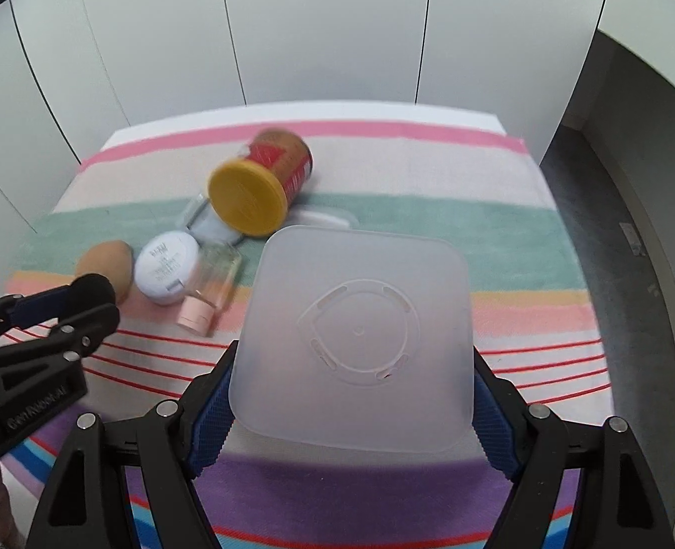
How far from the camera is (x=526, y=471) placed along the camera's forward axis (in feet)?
0.161

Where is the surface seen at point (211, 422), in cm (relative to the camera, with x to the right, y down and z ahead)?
(-3.7, 4.3, 7.7)

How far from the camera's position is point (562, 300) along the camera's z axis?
0.182 meters

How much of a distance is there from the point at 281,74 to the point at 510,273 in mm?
733

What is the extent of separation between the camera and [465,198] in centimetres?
23.3

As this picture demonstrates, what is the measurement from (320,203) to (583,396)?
0.795 feet

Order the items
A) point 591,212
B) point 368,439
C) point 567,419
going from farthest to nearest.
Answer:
point 591,212
point 567,419
point 368,439

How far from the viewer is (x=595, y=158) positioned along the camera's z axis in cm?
96.8

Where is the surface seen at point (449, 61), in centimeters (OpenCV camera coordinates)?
(26.1, -50.6, 56.7)

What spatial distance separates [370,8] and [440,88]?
272 millimetres

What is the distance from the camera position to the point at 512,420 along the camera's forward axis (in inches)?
2.67

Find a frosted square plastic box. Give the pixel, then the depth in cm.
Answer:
(354, 330), 10.8 cm

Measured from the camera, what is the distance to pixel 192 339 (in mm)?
181

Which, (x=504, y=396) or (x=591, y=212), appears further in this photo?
(x=591, y=212)

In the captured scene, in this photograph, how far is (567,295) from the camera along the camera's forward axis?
18.3 centimetres

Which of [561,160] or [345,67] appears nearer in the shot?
[345,67]

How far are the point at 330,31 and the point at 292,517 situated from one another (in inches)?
31.52

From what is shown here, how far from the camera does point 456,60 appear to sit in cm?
56.0
